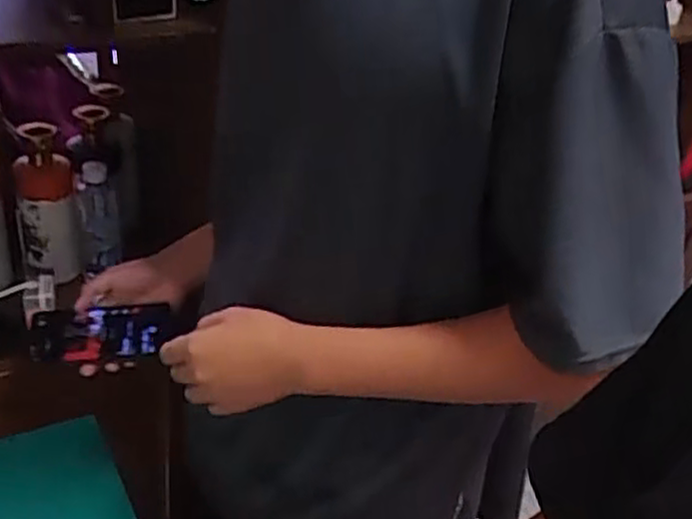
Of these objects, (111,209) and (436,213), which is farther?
(111,209)

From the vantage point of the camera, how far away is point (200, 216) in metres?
1.00

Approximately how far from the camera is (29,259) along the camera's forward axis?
3.125 ft

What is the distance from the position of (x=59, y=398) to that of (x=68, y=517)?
15.3cm

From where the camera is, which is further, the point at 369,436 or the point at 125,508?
the point at 125,508

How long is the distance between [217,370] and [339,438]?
0.14 meters

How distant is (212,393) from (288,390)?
0.236ft

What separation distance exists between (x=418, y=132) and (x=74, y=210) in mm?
592

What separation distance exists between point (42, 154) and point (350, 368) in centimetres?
56.6

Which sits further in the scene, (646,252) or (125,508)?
(125,508)

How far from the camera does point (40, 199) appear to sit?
36.25 inches

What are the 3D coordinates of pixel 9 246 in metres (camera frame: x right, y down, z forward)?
(-0.425, -0.015, 0.921)

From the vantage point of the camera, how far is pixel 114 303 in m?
0.82

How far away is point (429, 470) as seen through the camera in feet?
2.24

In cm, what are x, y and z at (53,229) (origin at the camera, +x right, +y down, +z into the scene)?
(-37.9, -3.7, 94.9)

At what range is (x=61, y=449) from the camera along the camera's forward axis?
0.85 meters

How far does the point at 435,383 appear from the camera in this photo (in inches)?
22.32

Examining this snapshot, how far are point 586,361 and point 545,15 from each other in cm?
22.0

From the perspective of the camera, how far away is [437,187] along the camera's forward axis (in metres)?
0.54

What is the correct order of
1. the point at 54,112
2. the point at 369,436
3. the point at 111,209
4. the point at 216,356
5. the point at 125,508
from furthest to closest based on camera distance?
the point at 54,112, the point at 111,209, the point at 125,508, the point at 369,436, the point at 216,356

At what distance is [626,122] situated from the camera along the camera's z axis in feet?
1.53

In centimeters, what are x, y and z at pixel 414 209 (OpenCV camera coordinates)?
(4.9, -3.5, 55.3)

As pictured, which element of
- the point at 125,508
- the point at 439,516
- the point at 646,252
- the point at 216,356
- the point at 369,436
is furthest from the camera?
the point at 125,508
